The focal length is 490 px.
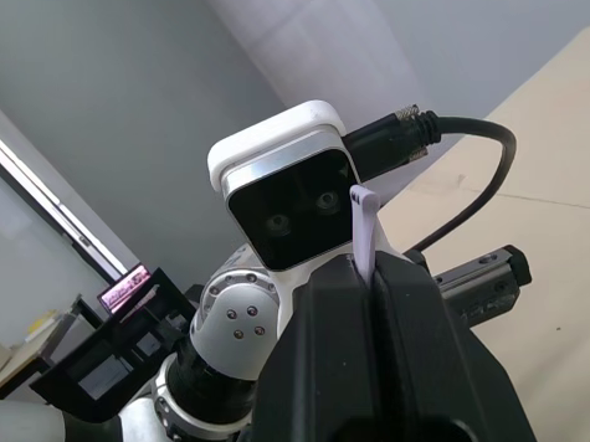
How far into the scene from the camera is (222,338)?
0.873ft

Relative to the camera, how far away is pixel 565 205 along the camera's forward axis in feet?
1.448

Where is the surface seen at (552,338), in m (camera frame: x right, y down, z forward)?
(0.178, 0.081, 0.330)

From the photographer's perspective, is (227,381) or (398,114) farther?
(227,381)

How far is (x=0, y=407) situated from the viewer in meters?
0.271

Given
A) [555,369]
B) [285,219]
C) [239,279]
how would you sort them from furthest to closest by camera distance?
1. [555,369]
2. [239,279]
3. [285,219]

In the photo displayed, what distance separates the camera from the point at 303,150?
15.1cm

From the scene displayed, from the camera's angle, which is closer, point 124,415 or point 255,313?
point 255,313

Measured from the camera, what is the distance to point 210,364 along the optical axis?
0.278 metres

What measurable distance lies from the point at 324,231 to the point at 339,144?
1.17 inches

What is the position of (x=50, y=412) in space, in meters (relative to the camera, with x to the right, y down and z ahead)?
(-0.146, 0.114, 0.293)

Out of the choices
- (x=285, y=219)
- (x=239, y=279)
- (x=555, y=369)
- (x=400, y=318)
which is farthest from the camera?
(x=555, y=369)

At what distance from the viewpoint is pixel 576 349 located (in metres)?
0.310

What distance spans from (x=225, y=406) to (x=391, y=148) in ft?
0.662

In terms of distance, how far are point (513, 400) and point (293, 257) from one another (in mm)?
108

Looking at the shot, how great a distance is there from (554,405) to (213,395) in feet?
0.674

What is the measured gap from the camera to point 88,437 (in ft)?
0.968

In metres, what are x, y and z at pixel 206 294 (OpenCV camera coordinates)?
(-0.047, 0.039, 0.262)

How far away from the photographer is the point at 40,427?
275 mm

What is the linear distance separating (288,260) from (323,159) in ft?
0.122

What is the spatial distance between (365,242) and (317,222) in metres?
0.076

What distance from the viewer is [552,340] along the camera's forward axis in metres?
0.328

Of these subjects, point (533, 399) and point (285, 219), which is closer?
point (285, 219)
